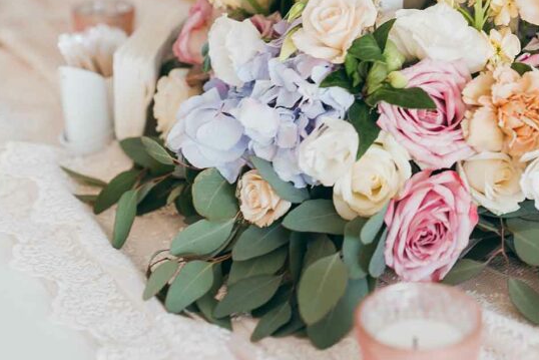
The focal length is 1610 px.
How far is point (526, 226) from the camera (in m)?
1.22
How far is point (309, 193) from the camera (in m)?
1.22
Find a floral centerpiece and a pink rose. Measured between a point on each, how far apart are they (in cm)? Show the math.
Floral centerpiece: at (416, 125), depth ≈ 119.5 cm
Pink rose: at (428, 227), depth ≈ 118.7 cm
Gap across the image ≈ 7.5 cm
Depth gap = 119.5 - 118.7 = 0.8 cm
Straight-line distance = sqrt(gap across the image^2 + depth gap^2) = sqrt(7.5^2 + 0.8^2) = 7.5 cm
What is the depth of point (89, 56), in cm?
150.2
